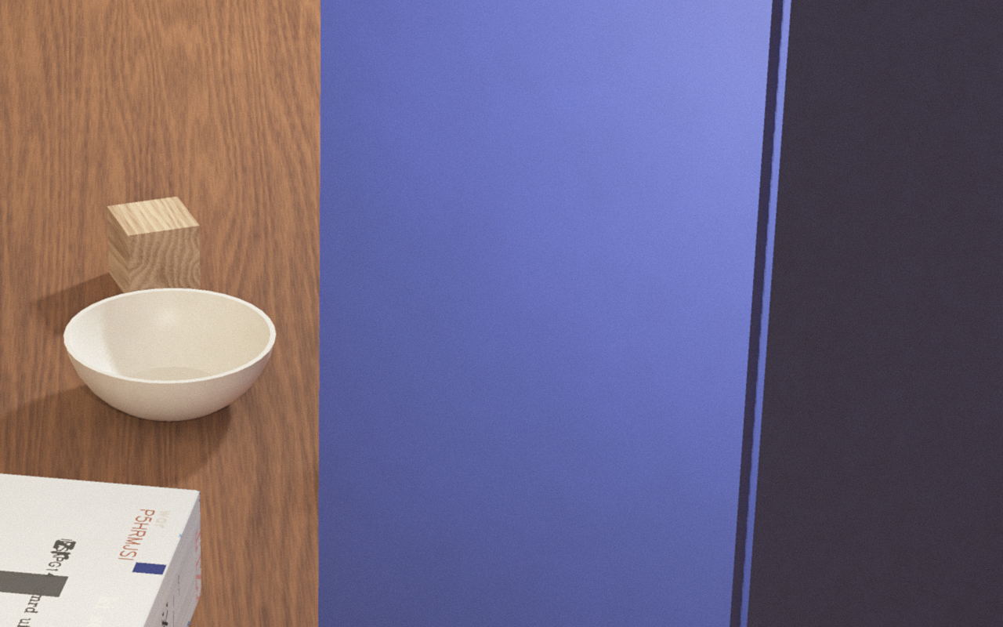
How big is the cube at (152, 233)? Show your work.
Real span ≈ 5.8 cm
Endpoints: (151, 200), (156, 289)
Span in the image = √((156 - 151)² + (289 - 200)²) = 89 px
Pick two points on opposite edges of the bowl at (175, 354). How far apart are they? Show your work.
Real span ≈ 11.4 cm
Endpoints: (68, 354), (270, 354)
Span in the image = 270 - 68 = 202 px
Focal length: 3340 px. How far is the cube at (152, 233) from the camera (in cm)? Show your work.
Distance from the camera = focal length × real span / span in the image = 3340 × 5.8 / 89 = 217.7 cm
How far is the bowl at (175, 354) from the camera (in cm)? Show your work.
Distance from the camera = focal length × real span / span in the image = 3340 × 11.4 / 202 = 188.5 cm
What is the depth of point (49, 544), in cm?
165.5
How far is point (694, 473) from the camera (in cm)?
140.4
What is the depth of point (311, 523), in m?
1.80
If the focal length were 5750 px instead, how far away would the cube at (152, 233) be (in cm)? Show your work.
Distance from the camera = focal length × real span / span in the image = 5750 × 5.8 / 89 = 374.7 cm
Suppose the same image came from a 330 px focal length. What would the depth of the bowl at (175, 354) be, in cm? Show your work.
Distance from the camera = focal length × real span / span in the image = 330 × 11.4 / 202 = 18.6 cm
